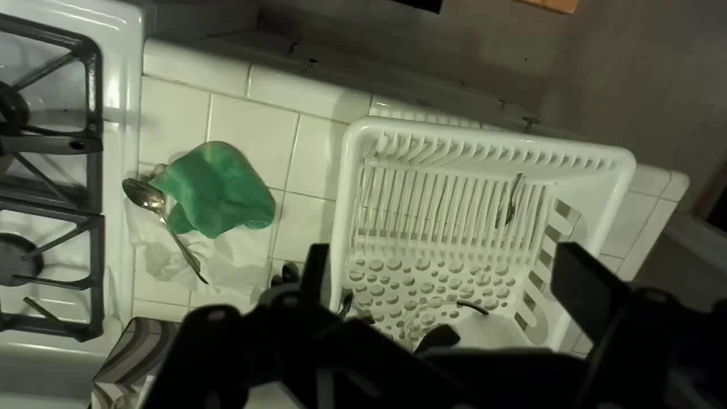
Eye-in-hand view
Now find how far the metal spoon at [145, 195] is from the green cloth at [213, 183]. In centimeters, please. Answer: Roughly 8.9 cm
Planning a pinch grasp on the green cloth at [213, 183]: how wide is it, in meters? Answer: Roughly 0.139 m
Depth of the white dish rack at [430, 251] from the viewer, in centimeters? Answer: Roughly 62.8 cm
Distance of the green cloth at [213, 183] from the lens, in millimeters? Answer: Roughly 555 mm
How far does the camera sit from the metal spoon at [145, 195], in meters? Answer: Roughly 0.550 m
